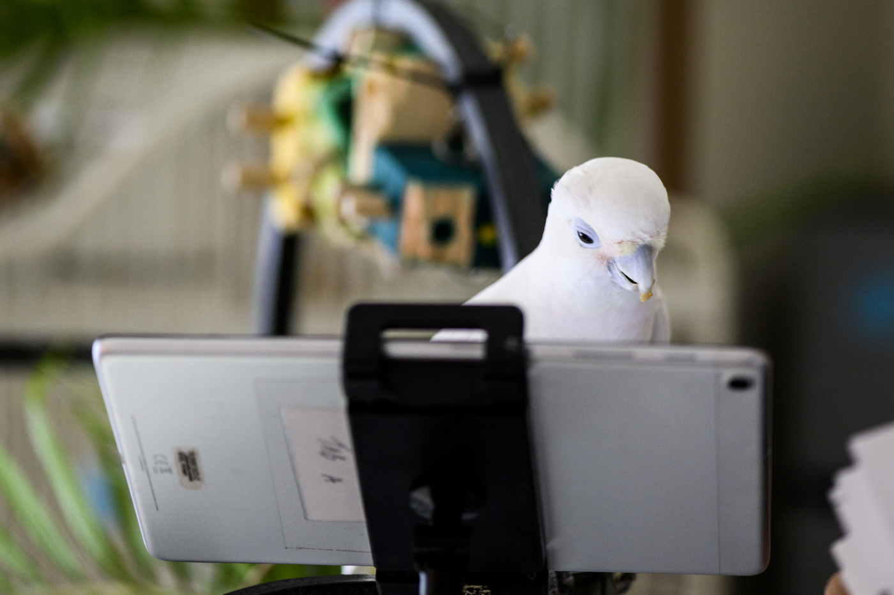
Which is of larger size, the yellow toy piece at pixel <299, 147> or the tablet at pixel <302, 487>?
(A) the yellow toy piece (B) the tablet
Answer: (B)
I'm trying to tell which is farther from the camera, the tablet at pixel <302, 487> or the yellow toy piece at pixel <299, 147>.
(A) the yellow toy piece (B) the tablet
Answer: (A)
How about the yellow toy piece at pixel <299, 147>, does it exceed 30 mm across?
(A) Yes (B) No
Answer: (A)
